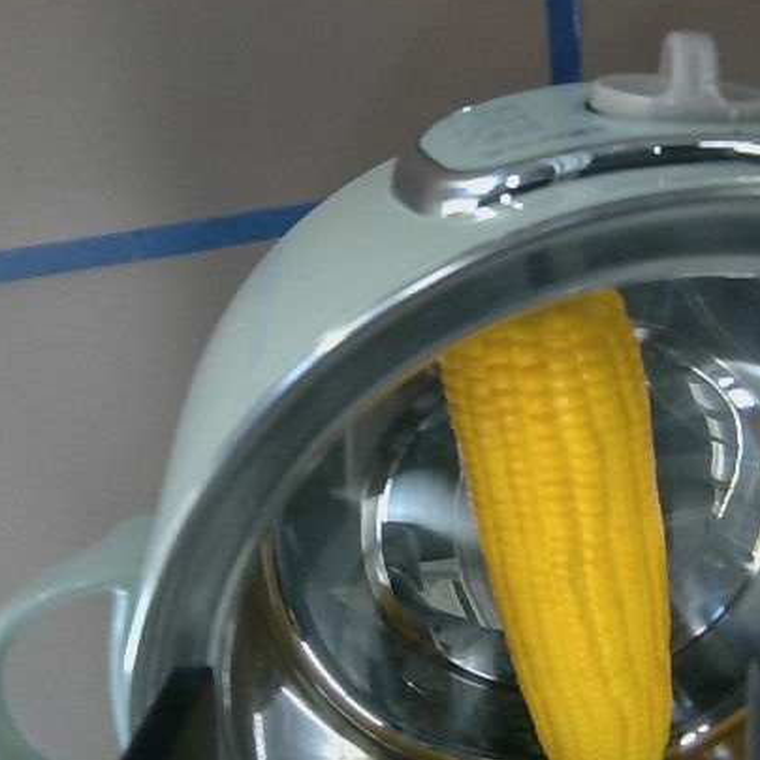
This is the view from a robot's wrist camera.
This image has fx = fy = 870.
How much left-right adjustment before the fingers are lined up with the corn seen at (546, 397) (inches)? Around 0.8 in to the right.
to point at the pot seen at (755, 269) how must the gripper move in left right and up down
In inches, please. 2.0 in to the right and 3.0 in up, roughly.
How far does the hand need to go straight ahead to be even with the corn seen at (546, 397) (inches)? Estimated 1.7 in.
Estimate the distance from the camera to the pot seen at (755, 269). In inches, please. Roughly 6.3 in from the viewpoint.
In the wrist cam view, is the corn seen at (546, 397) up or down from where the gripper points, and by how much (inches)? 1.9 in up relative to the gripper axis.
